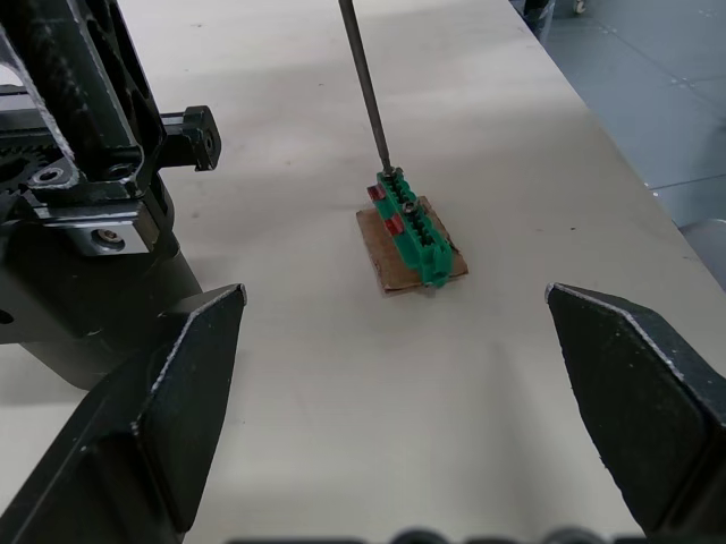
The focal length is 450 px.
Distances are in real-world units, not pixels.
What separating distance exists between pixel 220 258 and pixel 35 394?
0.216ft

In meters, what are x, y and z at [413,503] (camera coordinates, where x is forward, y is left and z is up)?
(0.103, -0.012, -0.054)

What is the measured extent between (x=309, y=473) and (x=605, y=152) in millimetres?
169

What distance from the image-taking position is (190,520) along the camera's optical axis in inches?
2.71

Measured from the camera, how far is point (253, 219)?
0.169 m

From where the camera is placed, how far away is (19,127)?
103 mm

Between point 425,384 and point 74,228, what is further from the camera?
point 425,384

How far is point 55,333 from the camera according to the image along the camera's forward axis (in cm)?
9.4

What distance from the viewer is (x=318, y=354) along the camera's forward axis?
5.11 inches

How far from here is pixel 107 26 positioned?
8.1cm

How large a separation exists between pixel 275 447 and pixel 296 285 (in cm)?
5.3

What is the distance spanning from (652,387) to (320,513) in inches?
2.95

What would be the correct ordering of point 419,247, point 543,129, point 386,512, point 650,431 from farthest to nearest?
point 543,129, point 419,247, point 386,512, point 650,431

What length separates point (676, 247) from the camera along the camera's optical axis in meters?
0.149

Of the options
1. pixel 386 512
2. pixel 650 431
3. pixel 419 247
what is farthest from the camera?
pixel 419 247

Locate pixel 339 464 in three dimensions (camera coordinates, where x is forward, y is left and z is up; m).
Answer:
(0.109, 0.005, -0.048)

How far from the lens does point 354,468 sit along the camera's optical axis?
0.109 metres

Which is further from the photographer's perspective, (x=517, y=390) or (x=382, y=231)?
(x=382, y=231)

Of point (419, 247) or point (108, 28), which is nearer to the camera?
point (108, 28)

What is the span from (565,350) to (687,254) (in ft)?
0.285

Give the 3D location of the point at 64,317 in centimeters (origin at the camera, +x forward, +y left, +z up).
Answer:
(9.2, 6.1, -1.0)

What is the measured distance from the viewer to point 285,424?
4.58 inches

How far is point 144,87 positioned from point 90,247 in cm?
3.6
